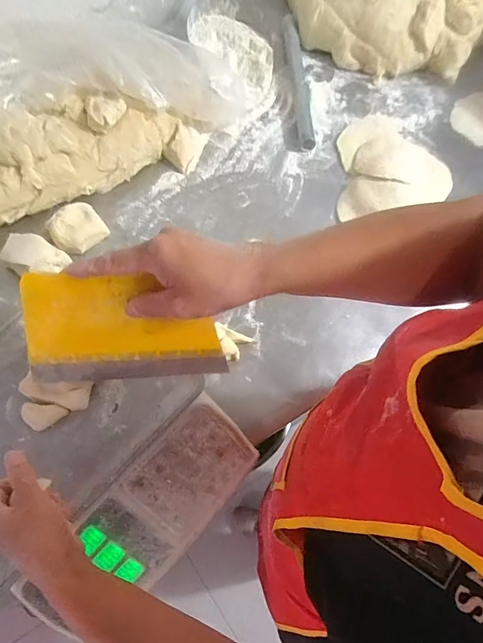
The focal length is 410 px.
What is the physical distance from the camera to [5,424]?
447 mm

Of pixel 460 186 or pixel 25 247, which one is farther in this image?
pixel 460 186

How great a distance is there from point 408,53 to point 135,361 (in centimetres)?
76.6

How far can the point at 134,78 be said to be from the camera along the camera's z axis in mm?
690

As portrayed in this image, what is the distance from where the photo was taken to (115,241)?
2.255ft

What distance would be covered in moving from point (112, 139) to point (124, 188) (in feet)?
0.235

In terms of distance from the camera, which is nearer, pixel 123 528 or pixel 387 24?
pixel 123 528

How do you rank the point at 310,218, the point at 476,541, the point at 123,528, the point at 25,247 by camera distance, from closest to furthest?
the point at 476,541 → the point at 123,528 → the point at 25,247 → the point at 310,218

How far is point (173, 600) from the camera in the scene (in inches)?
40.19

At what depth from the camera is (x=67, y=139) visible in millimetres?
674

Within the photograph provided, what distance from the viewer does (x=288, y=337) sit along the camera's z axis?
61.9 centimetres

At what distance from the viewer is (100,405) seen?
1.525 feet

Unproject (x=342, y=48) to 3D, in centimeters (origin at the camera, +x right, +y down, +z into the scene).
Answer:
(16.9, -46.0, 85.3)

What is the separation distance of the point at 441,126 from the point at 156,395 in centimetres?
69.1

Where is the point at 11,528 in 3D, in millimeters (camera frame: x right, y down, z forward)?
(-191, 172, 295)

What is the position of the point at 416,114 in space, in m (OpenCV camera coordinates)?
(0.298, -0.342, 0.831)

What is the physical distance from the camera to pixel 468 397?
248 millimetres

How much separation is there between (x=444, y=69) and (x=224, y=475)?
803mm

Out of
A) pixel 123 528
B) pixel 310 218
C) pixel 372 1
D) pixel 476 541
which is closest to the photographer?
pixel 476 541

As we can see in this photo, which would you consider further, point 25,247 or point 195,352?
point 25,247

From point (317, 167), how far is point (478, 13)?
38.4 cm

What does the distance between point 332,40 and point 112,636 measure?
961mm

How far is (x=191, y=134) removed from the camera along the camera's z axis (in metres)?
0.766
